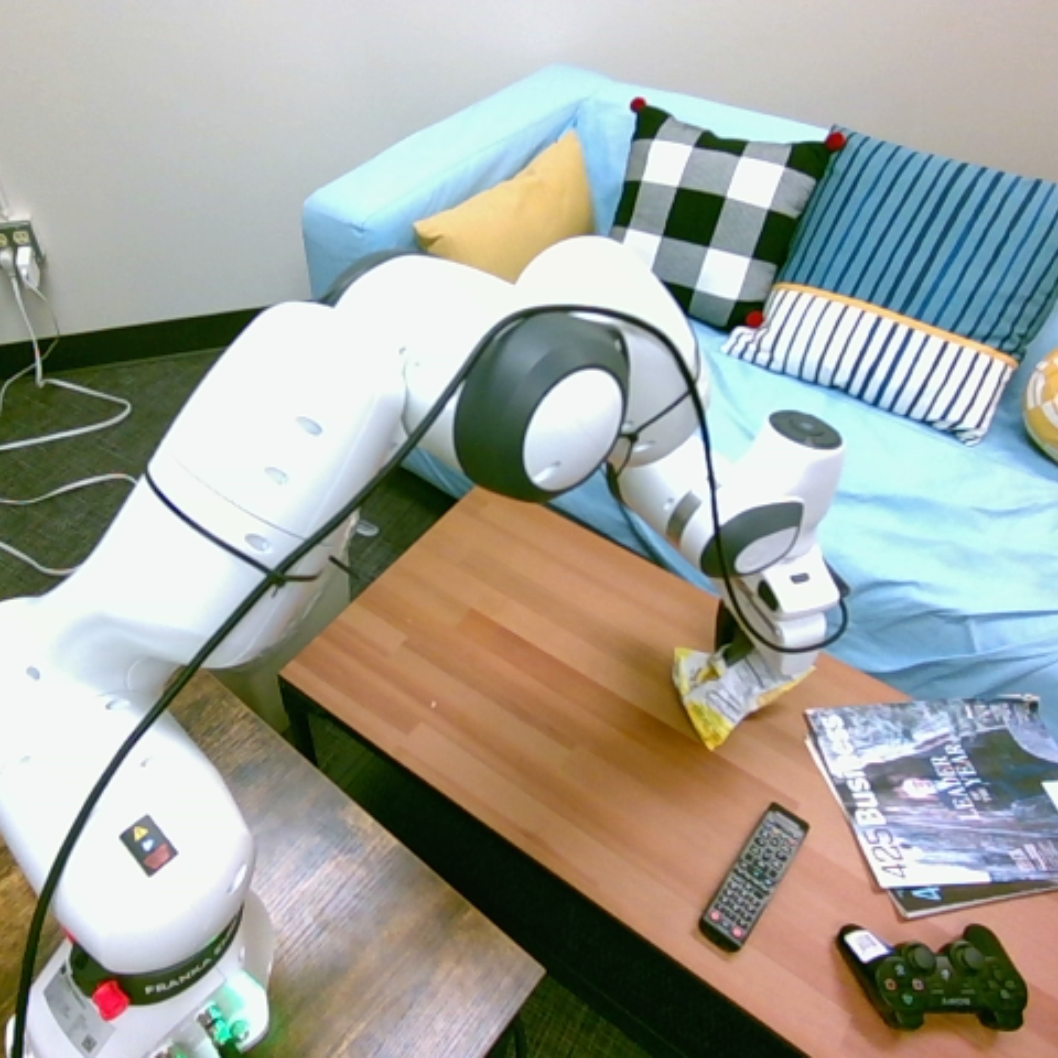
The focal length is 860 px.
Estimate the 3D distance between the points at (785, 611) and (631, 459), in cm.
32.0
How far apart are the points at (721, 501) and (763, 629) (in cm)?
20.6
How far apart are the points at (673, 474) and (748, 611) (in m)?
0.22
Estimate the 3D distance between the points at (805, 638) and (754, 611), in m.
0.07
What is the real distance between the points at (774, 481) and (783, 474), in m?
0.01
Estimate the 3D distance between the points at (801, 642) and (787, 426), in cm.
22.1
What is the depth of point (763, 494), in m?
0.75
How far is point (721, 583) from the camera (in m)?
0.95
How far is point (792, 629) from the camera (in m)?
0.83
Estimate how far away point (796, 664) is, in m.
0.85
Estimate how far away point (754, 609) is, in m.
0.89
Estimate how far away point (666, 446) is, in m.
0.59
